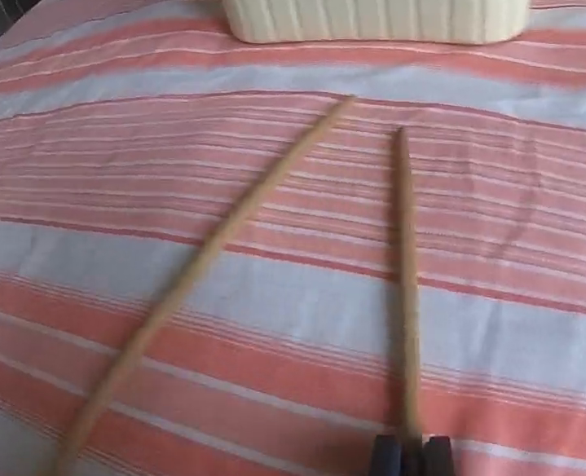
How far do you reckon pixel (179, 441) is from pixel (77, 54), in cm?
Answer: roughly 29.5 cm
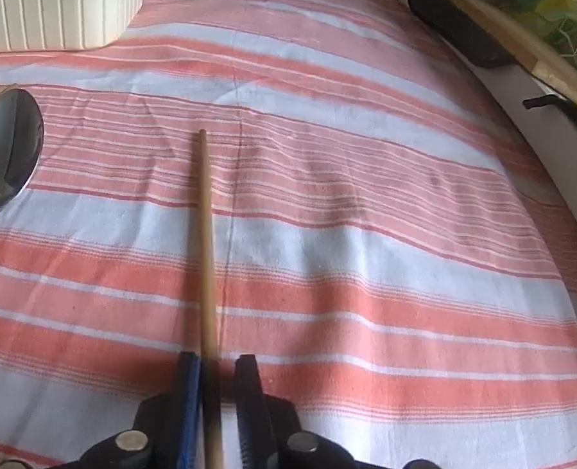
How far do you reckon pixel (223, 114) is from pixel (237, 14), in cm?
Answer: roughly 16.3 cm
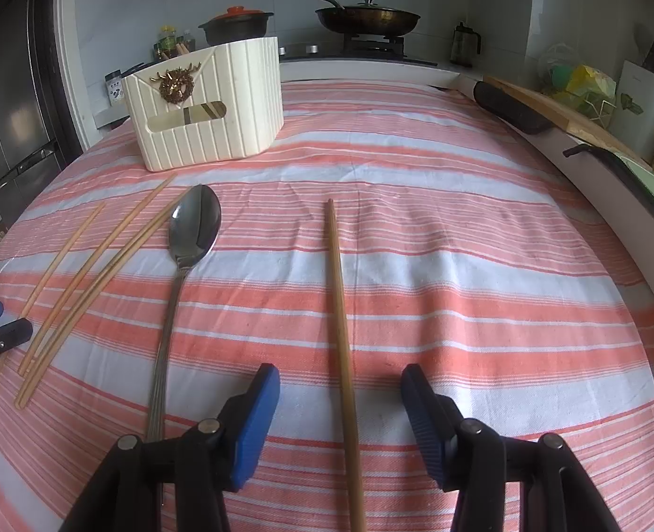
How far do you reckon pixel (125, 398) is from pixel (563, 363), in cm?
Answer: roughly 23.0 cm
